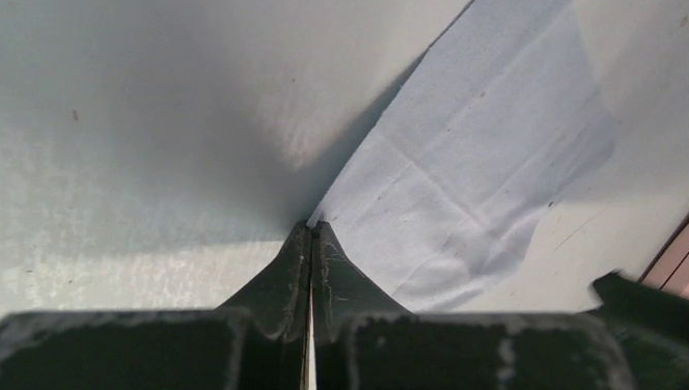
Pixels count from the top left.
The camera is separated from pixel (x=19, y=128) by 9.0 centimetres.
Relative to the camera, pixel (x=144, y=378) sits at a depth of 3.1 centimetres.
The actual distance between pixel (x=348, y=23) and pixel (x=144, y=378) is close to 10.2 centimetres.
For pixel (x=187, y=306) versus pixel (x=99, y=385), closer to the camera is pixel (x=99, y=385).
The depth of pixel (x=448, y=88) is 14.6 centimetres.
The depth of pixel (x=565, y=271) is 29.8 centimetres.
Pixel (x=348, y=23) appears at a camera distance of 11.4 centimetres.
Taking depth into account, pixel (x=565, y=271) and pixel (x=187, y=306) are 24.6 centimetres apart.
